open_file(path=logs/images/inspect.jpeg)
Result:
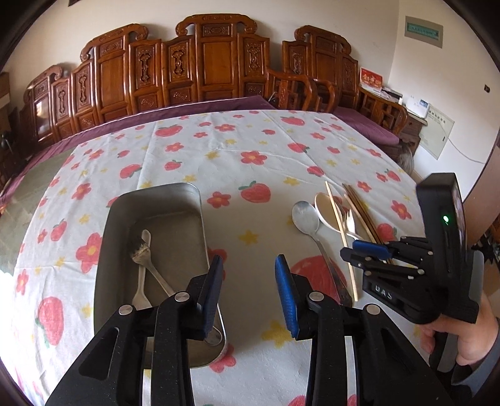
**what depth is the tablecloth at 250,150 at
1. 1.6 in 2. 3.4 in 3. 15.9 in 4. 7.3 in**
3. 15.9 in

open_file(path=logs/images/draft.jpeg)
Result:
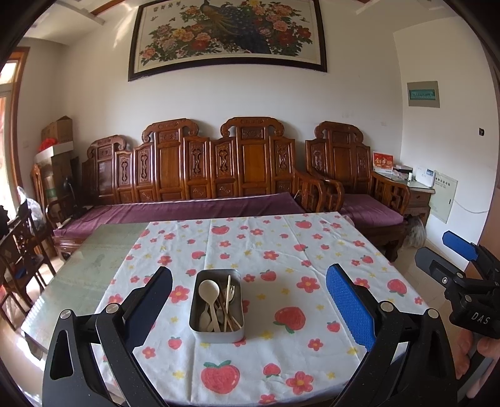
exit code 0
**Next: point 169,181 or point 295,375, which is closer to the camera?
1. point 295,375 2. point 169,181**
1. point 295,375

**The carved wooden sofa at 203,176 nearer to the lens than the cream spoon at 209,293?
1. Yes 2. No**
2. No

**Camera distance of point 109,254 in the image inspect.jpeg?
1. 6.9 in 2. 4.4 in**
1. 6.9 in

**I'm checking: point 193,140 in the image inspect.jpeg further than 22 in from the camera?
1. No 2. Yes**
1. No

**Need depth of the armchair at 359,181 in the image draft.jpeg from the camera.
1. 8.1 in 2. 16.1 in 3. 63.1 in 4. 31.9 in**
3. 63.1 in

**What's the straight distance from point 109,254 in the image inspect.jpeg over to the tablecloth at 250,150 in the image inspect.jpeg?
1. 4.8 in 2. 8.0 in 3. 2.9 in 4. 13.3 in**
4. 13.3 in

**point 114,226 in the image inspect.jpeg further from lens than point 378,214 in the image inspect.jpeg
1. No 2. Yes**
1. No

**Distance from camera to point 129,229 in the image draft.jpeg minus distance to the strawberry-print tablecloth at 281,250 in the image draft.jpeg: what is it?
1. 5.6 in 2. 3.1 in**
1. 5.6 in

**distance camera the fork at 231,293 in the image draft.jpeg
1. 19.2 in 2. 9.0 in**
1. 19.2 in

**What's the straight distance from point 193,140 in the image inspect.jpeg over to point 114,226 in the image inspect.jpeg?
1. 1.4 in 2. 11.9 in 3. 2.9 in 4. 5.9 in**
2. 11.9 in

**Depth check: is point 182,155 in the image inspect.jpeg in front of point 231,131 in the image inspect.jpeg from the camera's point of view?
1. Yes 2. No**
1. Yes

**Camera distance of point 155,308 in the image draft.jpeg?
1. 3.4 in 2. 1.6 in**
1. 3.4 in

